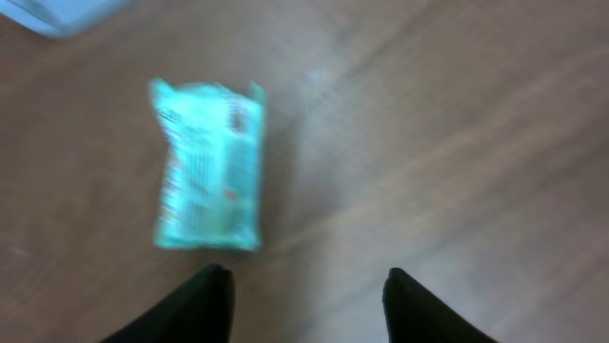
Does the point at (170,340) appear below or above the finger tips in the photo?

Below

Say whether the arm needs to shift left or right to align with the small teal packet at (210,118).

Left

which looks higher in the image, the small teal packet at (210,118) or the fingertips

The small teal packet at (210,118)

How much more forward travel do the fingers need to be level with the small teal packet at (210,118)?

6.6 in

